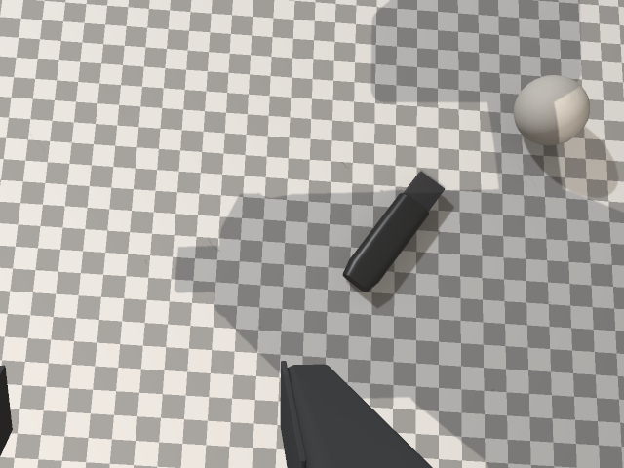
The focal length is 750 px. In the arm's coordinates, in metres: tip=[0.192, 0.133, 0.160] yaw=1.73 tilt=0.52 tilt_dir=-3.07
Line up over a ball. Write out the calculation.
Ball: at (551, 110)
Where the gripper would land: (168, 394)
Error right in the picture ≈ 0.147 m
Error up in the picture ≈ 0.103 m
Picture right, in the arm's axes = (cos(yaw), sin(yaw)) = (cos(1.73), sin(1.73)) = (-0.159, 0.987)
Picture up, in the arm's axes = (-sin(yaw), cos(yaw)) = (-0.987, -0.159)
Move = error right × picture right + error up × picture up = 0.147 × (-0.159, 0.987) + 0.103 × (-0.987, -0.159) = (-0.125, 0.129) m
Target = tip + move = (0.192, 0.133) + (-0.125, 0.129) = (0.067, 0.262) m
Distance to move = √((-0.125)² + 0.129²) = 0.180 m
Lined up before moving (within 0.02 m)? 0.180 ≥ 0.02, so no
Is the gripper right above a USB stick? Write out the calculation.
USB stick: at (392, 233)
Where the gripper would land: (168, 394)
Error right in the picture ≈ 0.089 m
Error up in the picture ≈ 0.060 m
Picture right, in the arm's axes = (cos(yaw), sin(yaw)) = (cos(1.73), sin(1.73)) = (-0.159, 0.987)
Picture up, in the arm's axes = (-sin(yaw), cos(yaw)) = (-0.987, -0.159)
Move = error right × picture right + error up × picture up = 0.089 × (-0.159, 0.987) + 0.060 × (-0.987, -0.159) = (-0.073, 0.078) m
Target = tip + move = (0.192, 0.133) + (-0.073, 0.078) = (0.119, 0.211) m
Distance to move = √((-0.073)² + 0.078²) = 0.107 m
Lined up (within 0.02 m)? 0.107 ≥ 0.02, so no
